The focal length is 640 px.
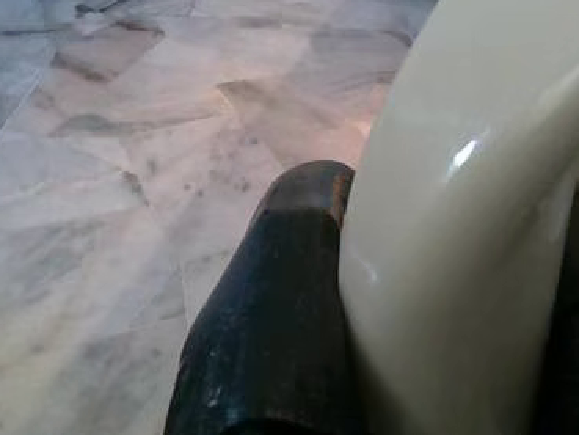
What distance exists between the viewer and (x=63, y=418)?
0.91 meters

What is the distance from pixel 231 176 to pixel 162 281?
32.8cm

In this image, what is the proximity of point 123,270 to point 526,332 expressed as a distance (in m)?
1.11

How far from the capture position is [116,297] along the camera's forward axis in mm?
1079

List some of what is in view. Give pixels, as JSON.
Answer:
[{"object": "dustpan handle", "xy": [502, 176]}]

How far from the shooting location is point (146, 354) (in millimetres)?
996

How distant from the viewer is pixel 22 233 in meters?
1.19

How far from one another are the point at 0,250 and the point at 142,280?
256 millimetres

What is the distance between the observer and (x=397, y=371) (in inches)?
2.34

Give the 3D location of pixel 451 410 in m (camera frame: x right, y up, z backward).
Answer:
(0.016, -0.019, -0.061)

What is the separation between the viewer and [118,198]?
1276mm

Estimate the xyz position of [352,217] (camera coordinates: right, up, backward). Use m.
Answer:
(0.006, 0.000, -0.063)

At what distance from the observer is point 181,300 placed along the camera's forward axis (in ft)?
3.56

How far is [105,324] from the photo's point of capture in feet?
3.40
